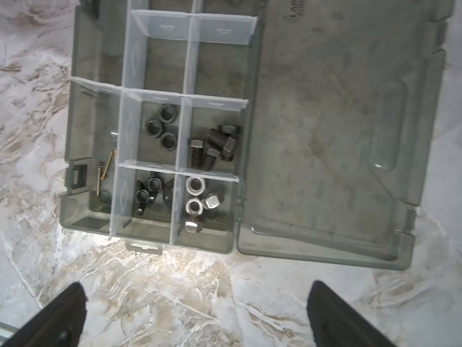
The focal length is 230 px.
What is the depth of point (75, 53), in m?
0.247
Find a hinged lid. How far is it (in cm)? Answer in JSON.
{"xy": [343, 106], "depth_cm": 26.8}
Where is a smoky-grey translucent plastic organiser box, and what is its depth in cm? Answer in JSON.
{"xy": [301, 52], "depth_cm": 27.0}
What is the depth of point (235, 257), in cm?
29.1
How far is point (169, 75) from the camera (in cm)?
28.7
